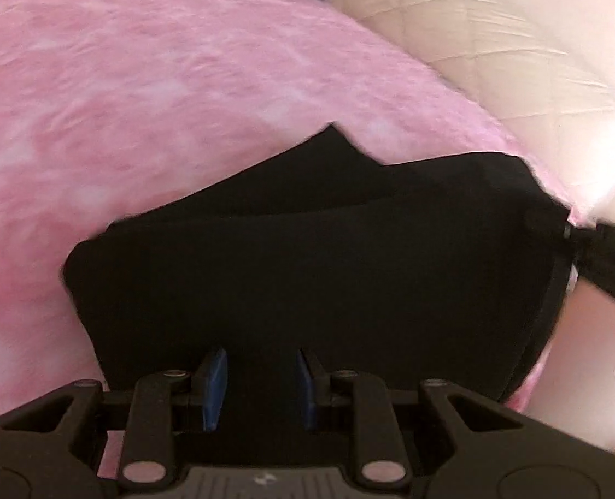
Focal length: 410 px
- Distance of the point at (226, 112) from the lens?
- Close to 36.9 cm.
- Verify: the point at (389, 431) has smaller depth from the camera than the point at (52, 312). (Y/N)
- Y
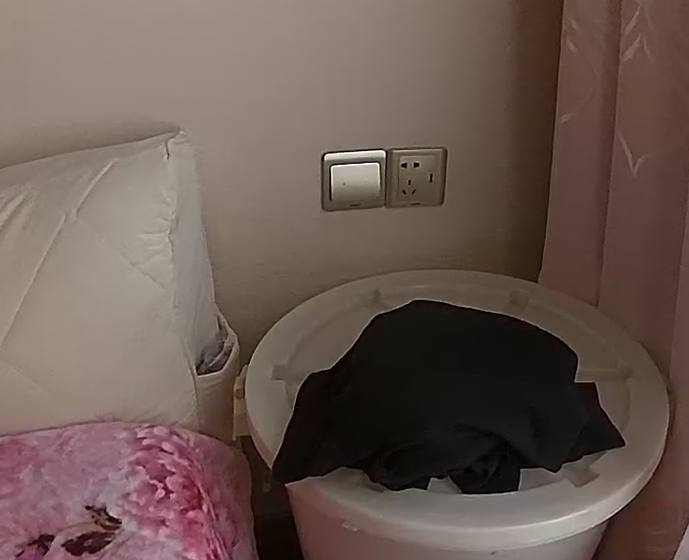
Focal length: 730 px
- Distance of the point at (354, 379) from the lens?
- Close to 71.8 cm.
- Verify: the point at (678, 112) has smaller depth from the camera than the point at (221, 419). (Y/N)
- Y
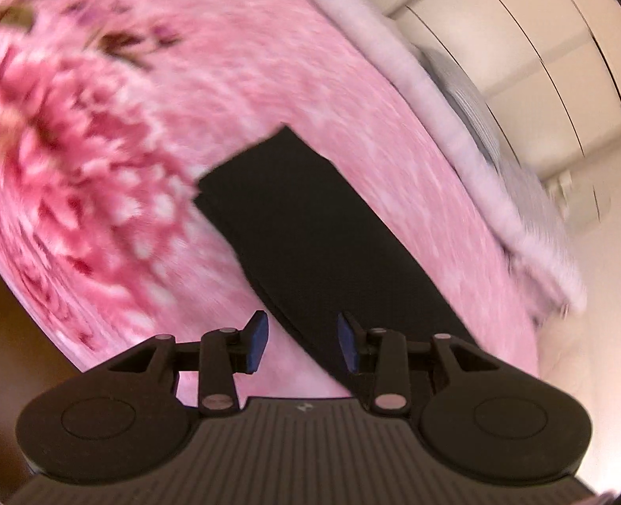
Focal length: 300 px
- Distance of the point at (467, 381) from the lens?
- Close to 6.4 cm.
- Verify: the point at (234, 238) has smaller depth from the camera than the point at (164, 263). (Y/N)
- N
